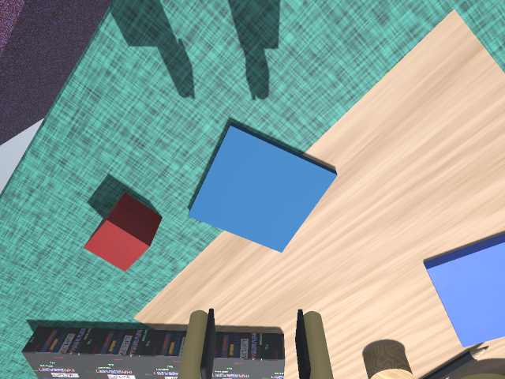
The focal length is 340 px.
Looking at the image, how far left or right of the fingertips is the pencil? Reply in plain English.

Just about 0.184 m right.

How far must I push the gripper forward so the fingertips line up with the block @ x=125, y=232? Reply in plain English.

About 0.082 m, forward only.

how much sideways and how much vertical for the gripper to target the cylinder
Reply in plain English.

Go 0.114 m right and 0.172 m down.

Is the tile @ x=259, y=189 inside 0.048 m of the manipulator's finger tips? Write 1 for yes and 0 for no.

0

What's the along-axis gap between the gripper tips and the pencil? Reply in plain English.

The pencil: 0.105 m.

